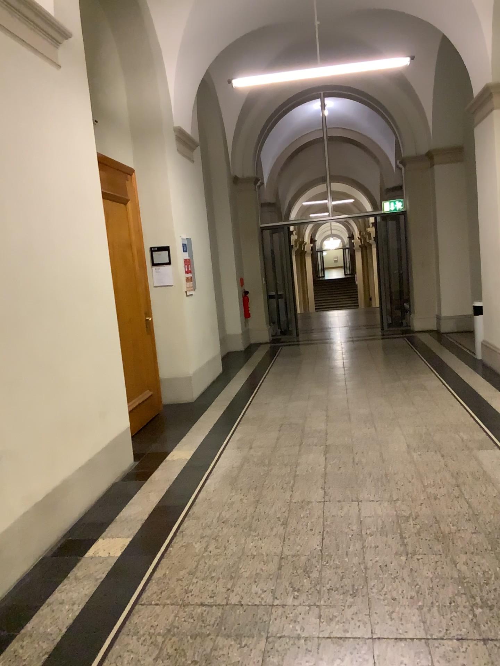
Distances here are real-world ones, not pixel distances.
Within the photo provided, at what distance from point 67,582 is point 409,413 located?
3177mm

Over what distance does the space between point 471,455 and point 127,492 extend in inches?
92.0

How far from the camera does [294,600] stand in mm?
2355

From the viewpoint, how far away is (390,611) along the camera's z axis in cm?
223

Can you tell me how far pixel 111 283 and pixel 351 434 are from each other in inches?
92.0

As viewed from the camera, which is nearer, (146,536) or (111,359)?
(146,536)

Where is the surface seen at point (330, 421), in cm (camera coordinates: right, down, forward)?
(71, 84, 484)

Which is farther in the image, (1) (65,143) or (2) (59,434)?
(1) (65,143)

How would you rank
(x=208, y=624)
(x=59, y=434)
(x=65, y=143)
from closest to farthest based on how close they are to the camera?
(x=208, y=624) < (x=59, y=434) < (x=65, y=143)

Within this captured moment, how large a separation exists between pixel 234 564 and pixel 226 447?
1747mm

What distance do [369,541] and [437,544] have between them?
1.06ft

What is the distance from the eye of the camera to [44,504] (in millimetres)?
2984

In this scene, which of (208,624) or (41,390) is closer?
(208,624)

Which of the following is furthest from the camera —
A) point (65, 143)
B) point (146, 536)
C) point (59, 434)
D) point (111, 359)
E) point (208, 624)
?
point (111, 359)

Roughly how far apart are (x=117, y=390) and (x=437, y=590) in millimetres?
2536

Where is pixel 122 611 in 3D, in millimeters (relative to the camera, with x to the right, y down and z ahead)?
(-544, 1230, 2385)

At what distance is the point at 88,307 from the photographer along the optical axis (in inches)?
146

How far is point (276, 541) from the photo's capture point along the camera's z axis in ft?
9.40

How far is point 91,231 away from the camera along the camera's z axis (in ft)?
12.4

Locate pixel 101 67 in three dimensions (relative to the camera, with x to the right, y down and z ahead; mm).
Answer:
(-1119, -1962, 4211)

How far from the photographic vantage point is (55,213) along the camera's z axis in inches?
130

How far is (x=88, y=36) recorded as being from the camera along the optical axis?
13.1 ft

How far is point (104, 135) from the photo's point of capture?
13.7ft
